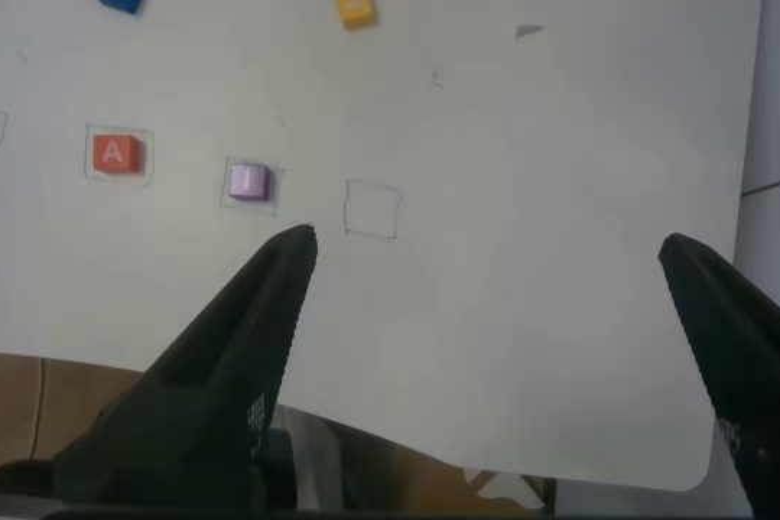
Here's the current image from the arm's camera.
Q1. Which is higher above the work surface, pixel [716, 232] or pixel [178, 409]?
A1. pixel [178, 409]

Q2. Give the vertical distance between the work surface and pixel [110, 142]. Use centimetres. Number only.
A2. 1.6

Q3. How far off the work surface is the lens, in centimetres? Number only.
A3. 43.7

